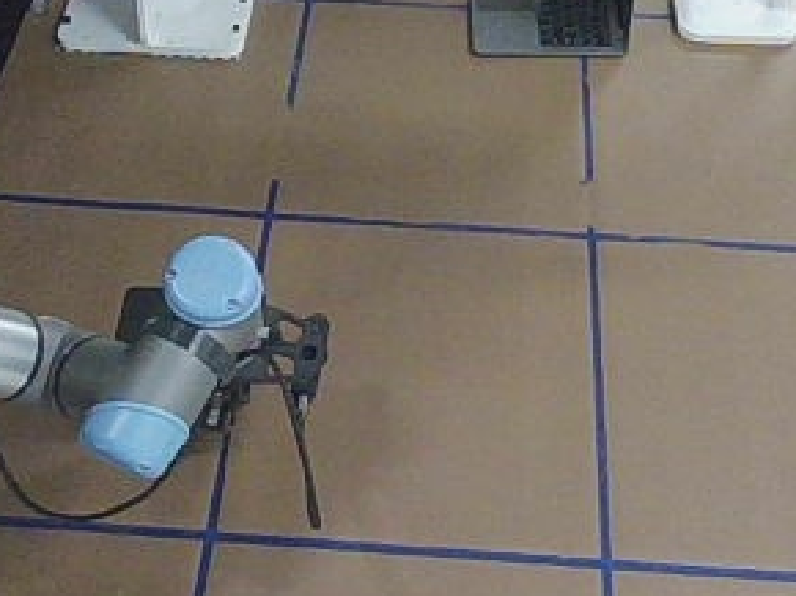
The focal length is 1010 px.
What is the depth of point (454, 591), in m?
0.990
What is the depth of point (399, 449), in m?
1.076
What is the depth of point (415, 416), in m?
1.098
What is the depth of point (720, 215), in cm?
125.6
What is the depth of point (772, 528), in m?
1.029
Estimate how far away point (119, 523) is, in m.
1.031
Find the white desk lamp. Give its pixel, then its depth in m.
(767, 9), 1.440 m
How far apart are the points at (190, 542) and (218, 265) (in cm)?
35.6
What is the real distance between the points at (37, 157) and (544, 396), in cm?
71.3
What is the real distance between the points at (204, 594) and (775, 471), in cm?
59.9
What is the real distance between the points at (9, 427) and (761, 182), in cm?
94.5
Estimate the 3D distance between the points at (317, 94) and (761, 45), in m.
0.627
